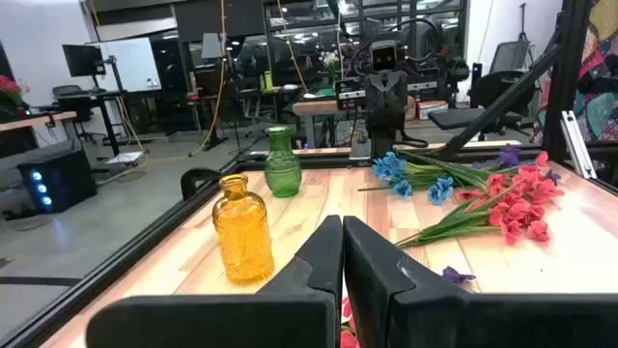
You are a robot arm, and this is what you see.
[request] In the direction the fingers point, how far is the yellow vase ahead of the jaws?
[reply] Approximately 22.6 cm
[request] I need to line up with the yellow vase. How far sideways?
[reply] Left 9.5 cm
